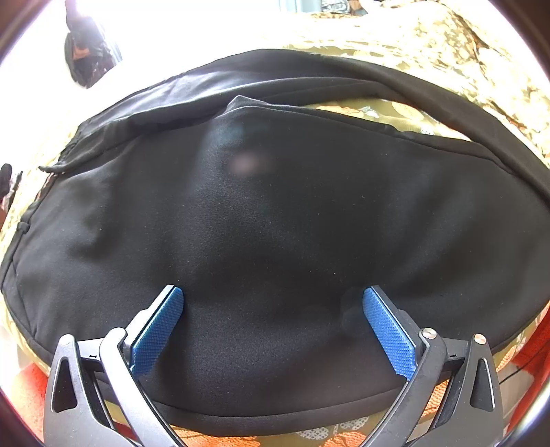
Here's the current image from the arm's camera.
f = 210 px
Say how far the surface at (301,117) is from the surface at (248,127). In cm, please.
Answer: approximately 4.2 cm
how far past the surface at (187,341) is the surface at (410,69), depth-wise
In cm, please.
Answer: approximately 18.5 cm
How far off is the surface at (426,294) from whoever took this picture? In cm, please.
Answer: approximately 8.5 cm
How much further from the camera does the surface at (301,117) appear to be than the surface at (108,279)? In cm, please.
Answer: approximately 4.2 cm
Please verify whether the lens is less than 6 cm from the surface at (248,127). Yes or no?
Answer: no
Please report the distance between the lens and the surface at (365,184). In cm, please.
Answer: approximately 11.9 cm
